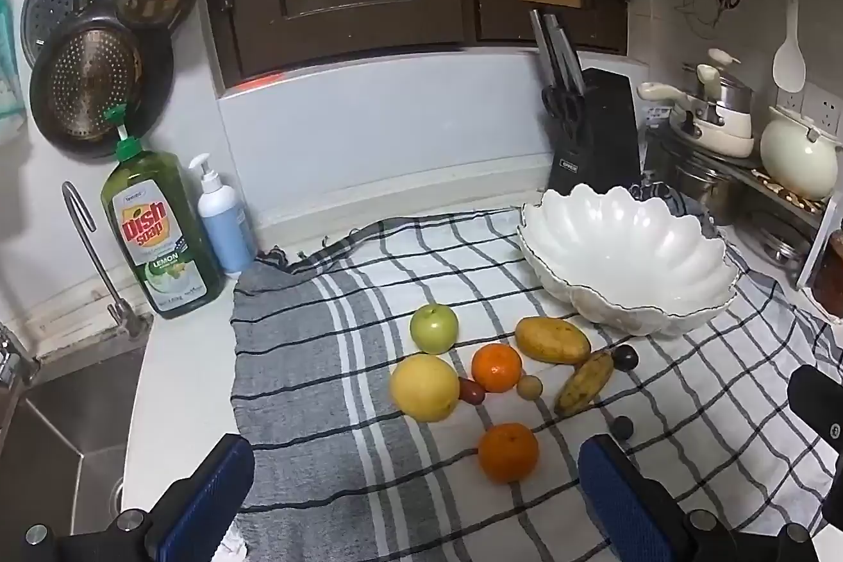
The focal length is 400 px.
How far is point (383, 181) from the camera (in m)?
0.592
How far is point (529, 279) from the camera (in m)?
0.476
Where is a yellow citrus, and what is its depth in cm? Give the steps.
Pixel: (425, 387)
Edge pixels: (396, 366), (453, 409)
Size in pixels = sqrt((453 - 396)**2 + (409 - 366)**2) = 71 px
Real size ~ 5.9 cm
Depth = focal length * real size / size in pixels = 400 * 5.9 / 71 = 33.2 cm
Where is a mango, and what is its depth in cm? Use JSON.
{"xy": [552, 339], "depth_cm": 35.4}
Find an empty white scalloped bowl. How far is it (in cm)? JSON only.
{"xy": [625, 255], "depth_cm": 49.0}
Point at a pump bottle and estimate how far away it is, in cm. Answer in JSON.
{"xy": [225, 222], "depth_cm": 47.1}
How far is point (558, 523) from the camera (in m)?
0.258
